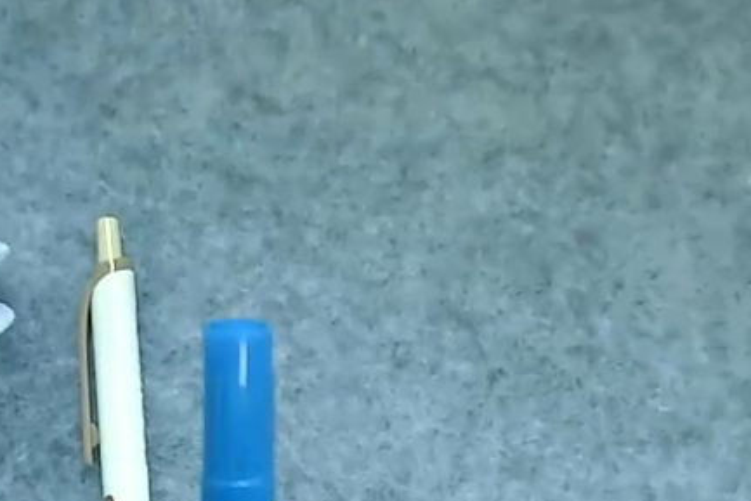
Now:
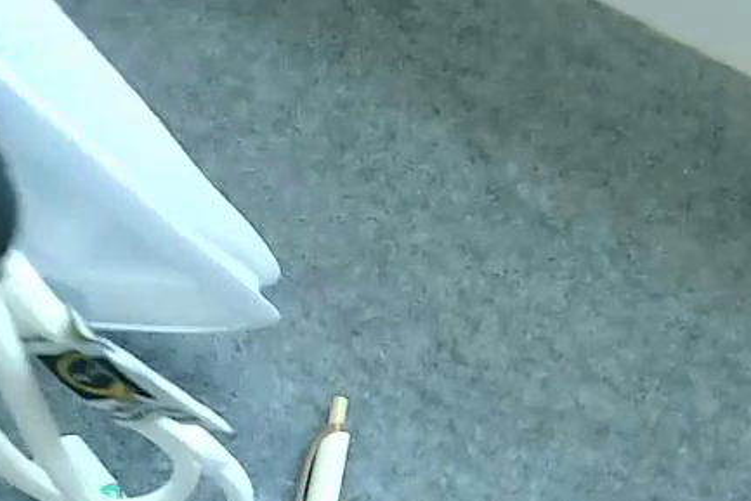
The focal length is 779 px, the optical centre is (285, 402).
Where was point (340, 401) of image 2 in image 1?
[108, 224]
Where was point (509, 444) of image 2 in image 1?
[363, 214]
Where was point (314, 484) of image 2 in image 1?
[101, 359]
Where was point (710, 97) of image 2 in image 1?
out of view
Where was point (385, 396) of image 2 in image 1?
[176, 194]
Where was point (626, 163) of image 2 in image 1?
out of view
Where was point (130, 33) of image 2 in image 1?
out of view
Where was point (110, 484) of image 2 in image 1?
out of view
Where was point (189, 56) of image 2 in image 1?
out of view
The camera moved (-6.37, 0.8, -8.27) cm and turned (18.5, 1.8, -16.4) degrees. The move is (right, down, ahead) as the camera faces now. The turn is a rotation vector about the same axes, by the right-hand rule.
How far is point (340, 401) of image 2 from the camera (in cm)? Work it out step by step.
Same point in image 1: (108, 224)
Lens distortion: small
With the camera's turn undone = (108, 224) rotated by (-18.5, -1.8, 16.4) degrees = (109, 430)
Shift in x = 109 - 340 = -231 px
Pixels from centre = 109 - 285 = -176 px
Depth = (focal length * move right - pixels from centre * move ahead) / shift = (779 * (-6.37) - (-176) * (-8.27)) / (-231) = (-4962.23 - 1455.52) / (-231) = -6417.75 / (-231) = 27.8 cm
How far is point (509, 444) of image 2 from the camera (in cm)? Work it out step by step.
Same point in image 1: (363, 214)
Lens distortion: small
With the camera's turn undone = (363, 214) rotated by (-18.5, -1.8, 16.4) degrees = (350, 491)
Shift in x = 350 - 509 = -159 px
Pixels from centre = 350 - 285 = 65 px
Depth = (focal length * move right - pixels from centre * move ahead) / shift = (779 * (-6.37) - 65 * (-8.27)) / (-159) = (-4962.23 - (-537.55)) / (-159) = -4424.68 / (-159) = 27.8 cm
